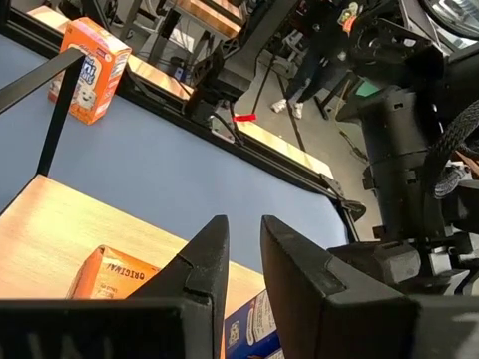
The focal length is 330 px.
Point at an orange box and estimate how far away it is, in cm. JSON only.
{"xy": [106, 50], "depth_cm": 41.6}
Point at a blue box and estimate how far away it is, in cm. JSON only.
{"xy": [252, 342], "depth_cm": 21.8}
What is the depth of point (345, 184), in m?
3.154
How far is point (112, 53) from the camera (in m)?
0.418
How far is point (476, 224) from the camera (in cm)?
20.9
